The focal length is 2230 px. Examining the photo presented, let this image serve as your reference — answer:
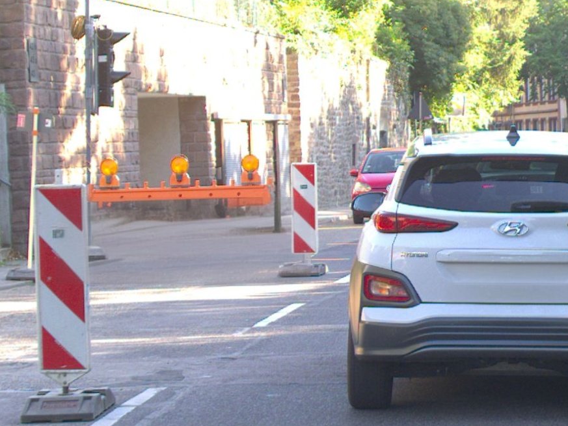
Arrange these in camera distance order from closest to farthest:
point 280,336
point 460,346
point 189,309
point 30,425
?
point 460,346
point 30,425
point 280,336
point 189,309

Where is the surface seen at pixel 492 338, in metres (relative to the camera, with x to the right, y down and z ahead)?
(1.06, 0.64, 11.35)

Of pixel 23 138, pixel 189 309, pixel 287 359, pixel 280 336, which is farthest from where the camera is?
pixel 23 138

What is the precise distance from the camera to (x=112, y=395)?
1249cm

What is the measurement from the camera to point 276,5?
51.7 m

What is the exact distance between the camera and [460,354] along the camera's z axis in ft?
37.1

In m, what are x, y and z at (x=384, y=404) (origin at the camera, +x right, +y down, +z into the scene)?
(0.53, 1.01, 11.83)

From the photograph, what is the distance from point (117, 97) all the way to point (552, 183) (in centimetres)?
2082

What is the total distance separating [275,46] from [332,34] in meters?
6.27

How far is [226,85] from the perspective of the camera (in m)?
41.6

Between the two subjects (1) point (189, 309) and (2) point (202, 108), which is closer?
(1) point (189, 309)

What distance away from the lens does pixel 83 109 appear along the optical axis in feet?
107

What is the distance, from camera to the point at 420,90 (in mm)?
65925

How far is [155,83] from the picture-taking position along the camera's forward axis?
36507 millimetres

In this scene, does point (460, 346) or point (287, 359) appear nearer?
point (460, 346)

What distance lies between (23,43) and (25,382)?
16966 mm

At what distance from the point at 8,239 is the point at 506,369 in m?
18.3

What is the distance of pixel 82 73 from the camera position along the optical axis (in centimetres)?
3257

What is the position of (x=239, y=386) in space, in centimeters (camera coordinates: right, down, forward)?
(-27, 106, 1374)

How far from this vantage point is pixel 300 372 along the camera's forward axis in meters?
14.6

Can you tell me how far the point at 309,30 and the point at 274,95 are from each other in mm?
5929

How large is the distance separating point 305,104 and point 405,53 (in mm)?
15768

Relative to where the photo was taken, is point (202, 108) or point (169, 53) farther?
point (202, 108)
